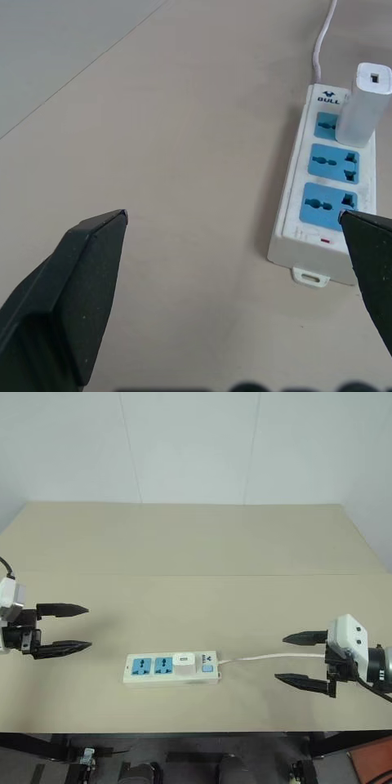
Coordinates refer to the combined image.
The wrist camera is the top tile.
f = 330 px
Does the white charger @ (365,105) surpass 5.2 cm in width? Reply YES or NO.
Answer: NO
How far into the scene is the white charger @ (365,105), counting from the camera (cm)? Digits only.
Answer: 21
